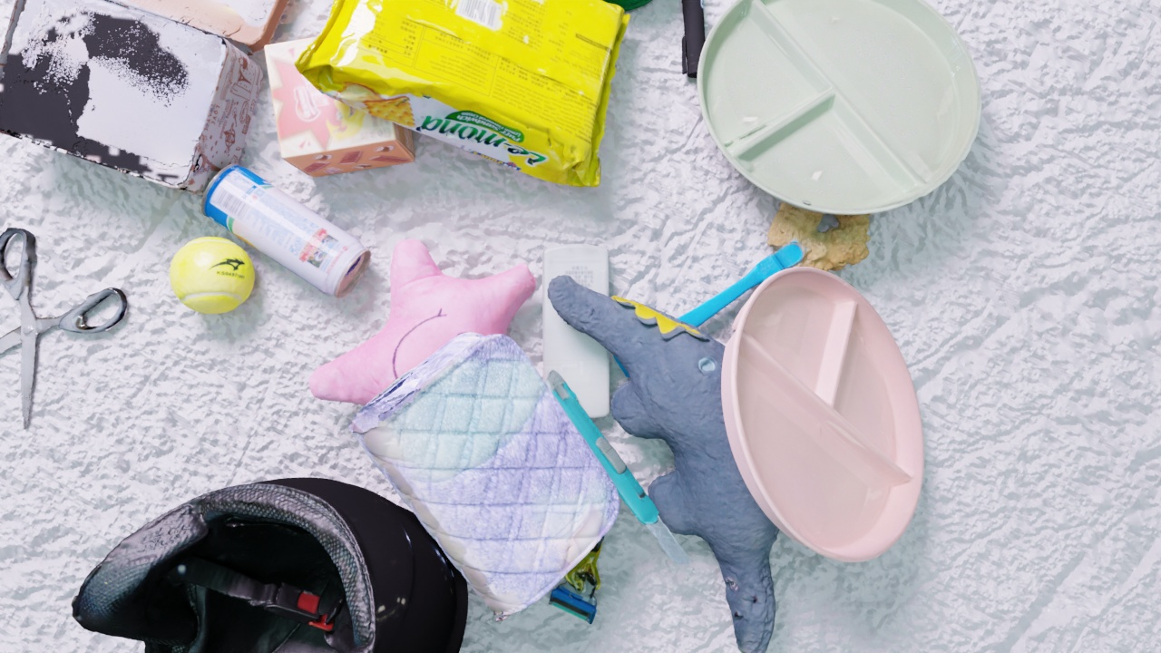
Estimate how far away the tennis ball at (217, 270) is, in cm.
69.6
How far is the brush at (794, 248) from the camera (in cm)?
70.6
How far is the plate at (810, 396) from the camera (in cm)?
65.0
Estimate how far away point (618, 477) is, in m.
0.673
